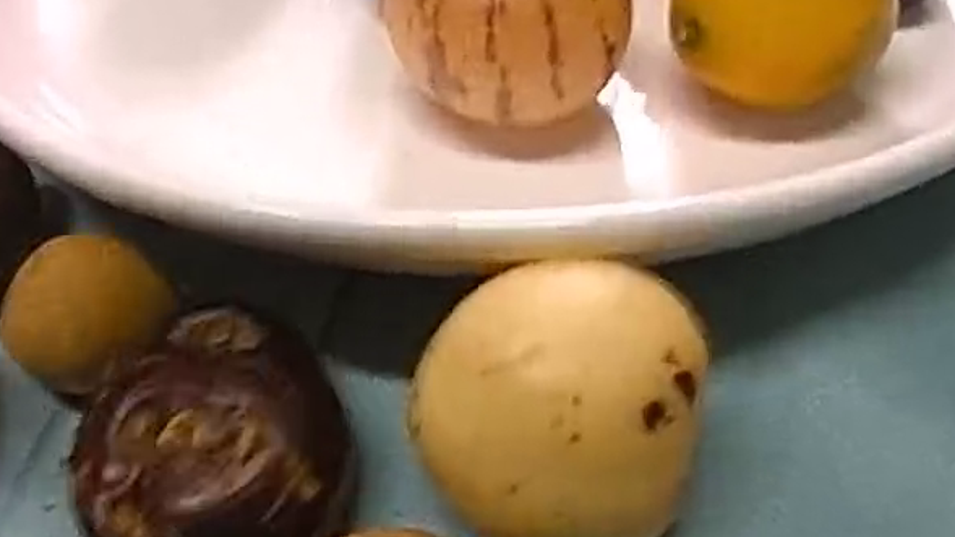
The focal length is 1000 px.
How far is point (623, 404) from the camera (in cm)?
10.9
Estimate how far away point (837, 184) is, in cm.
11.9
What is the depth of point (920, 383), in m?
0.139
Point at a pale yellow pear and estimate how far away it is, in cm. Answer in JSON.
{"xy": [558, 406], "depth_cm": 11.0}
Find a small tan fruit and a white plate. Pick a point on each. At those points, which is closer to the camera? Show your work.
Small tan fruit: at (85, 309), depth: about 14.6 cm
White plate: at (159, 31), depth: about 20.7 cm
Depths: 14.6 < 20.7
Answer: small tan fruit
